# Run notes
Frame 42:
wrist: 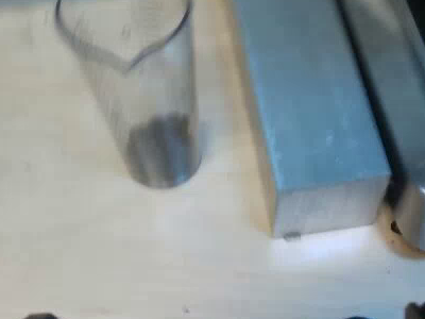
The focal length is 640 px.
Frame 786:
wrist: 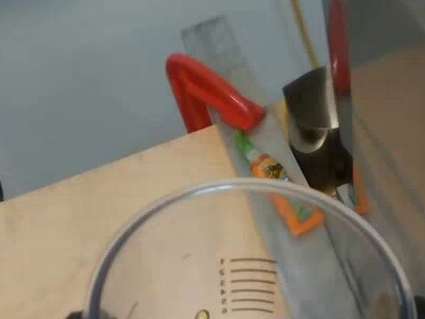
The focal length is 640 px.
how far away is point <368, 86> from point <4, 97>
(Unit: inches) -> ~36.6 inches
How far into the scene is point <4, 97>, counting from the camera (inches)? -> ~44.9 inches
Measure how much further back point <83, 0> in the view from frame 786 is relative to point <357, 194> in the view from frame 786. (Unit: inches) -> ~24.3 inches
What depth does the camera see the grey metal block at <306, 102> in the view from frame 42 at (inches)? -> ~11.6 inches
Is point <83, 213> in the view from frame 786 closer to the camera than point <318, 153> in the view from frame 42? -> No
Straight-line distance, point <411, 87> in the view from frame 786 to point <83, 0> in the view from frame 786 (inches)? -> ~33.8 inches
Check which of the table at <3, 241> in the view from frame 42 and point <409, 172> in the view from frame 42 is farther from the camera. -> The table at <3, 241> in the view from frame 42
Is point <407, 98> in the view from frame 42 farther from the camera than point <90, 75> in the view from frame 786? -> No
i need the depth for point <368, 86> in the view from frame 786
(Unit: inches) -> ~12.8 inches
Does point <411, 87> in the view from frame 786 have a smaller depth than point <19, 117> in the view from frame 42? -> Yes
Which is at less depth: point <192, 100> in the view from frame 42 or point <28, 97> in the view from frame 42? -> Point <192, 100> in the view from frame 42
